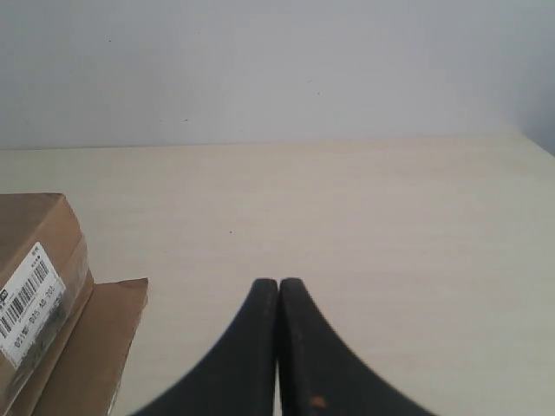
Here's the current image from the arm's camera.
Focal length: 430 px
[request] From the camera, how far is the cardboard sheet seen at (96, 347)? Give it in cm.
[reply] 34.0 centimeters.
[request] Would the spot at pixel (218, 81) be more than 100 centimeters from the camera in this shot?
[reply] No.
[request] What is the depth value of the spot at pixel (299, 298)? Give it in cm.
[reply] 10.2 centimeters.
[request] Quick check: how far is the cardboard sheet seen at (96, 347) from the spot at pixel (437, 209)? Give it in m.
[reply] 0.391 meters.
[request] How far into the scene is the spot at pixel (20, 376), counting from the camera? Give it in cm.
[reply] 27.1 centimeters.
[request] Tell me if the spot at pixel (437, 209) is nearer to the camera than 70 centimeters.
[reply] Yes.
